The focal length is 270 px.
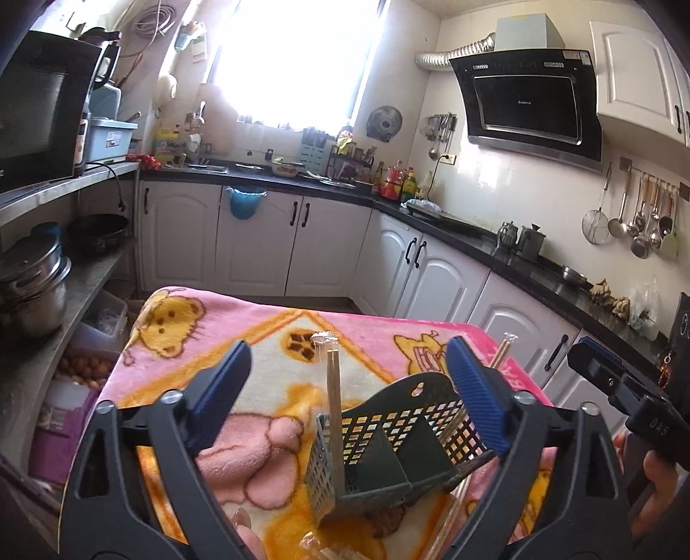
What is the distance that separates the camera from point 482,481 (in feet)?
0.787

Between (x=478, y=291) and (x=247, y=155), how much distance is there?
5.198 ft

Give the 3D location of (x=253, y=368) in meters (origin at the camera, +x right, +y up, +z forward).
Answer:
(-0.138, -0.142, 0.370)

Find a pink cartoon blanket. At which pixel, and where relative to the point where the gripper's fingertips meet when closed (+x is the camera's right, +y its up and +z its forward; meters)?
(268, 345), offset (-0.130, -0.085, 0.299)

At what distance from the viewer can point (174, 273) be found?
117.3cm

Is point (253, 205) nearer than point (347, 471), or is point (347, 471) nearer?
point (347, 471)

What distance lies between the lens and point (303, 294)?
1576 mm

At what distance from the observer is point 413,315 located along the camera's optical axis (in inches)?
46.57

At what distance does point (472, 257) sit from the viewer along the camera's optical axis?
2.960 ft

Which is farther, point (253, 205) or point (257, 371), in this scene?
point (253, 205)

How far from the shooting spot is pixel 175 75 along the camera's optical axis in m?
1.059

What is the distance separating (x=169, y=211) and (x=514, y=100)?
1.830 metres

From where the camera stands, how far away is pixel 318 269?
5.018 ft

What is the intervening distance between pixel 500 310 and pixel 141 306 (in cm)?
133.5

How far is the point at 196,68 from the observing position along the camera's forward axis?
1.118m

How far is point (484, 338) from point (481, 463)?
1.617ft

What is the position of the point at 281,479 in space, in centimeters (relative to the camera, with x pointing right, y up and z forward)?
(-6.8, -22.4, 22.0)

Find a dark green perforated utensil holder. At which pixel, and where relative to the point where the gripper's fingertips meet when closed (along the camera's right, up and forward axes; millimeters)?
(388, 448), offset (39, -116, 62)

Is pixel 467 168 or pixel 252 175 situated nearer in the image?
pixel 252 175
